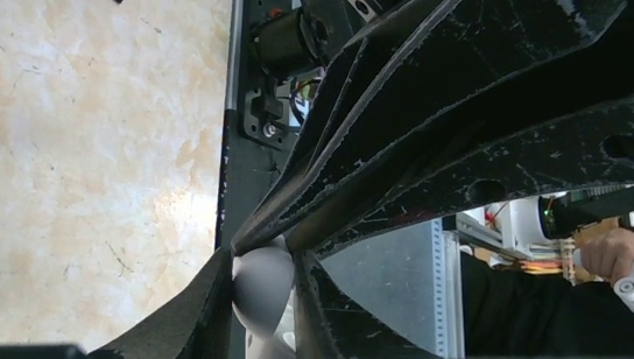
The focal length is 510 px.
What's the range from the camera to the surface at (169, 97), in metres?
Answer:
0.420 m from the camera.
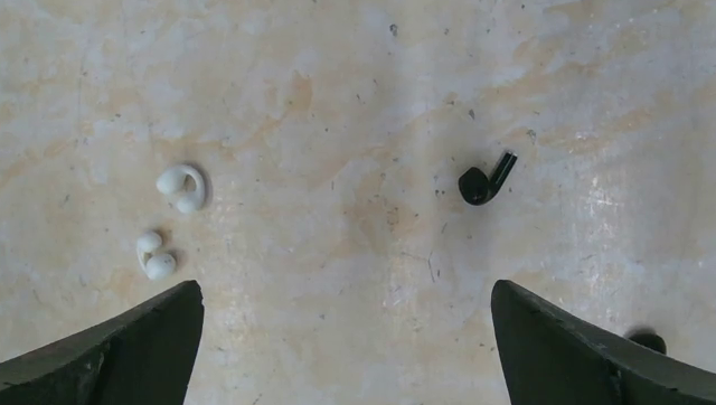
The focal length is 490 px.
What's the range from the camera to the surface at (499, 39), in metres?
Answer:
0.231 m from the camera.
